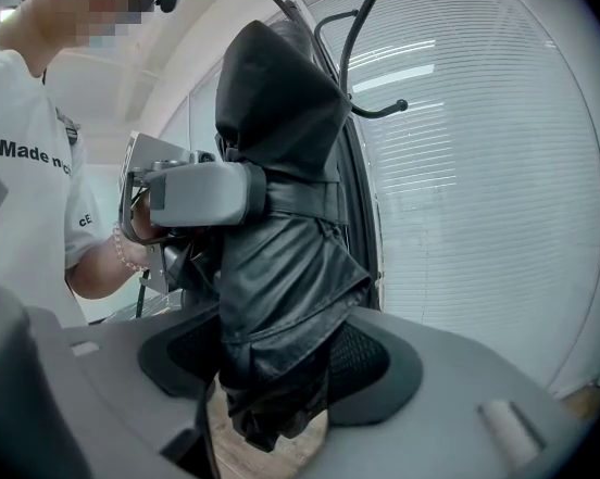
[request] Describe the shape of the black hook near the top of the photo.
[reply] It is a curved rod with a small rounded knob at its end.
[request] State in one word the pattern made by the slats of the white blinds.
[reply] Stripes
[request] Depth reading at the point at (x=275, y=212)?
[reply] ~7.0 cm.
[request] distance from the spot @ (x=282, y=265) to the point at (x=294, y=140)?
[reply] ~5.5 cm.
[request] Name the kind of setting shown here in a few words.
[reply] An indoor room with window blinds
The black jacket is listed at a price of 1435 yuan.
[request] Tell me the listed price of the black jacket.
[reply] The black jacket is listed at 1435 yuan.
